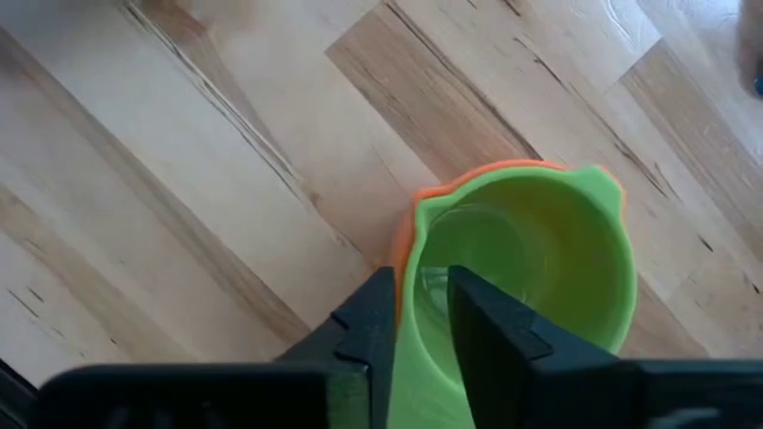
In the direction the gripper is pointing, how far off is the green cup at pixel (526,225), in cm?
About 5.6 cm along the axis.
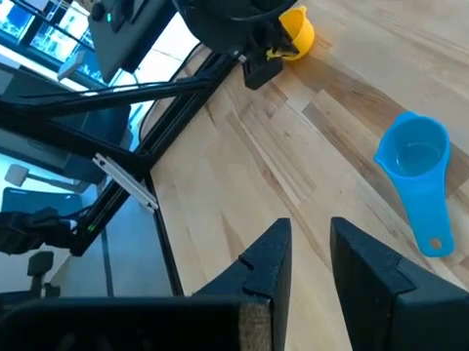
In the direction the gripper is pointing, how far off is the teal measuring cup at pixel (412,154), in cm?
About 21.8 cm along the axis.
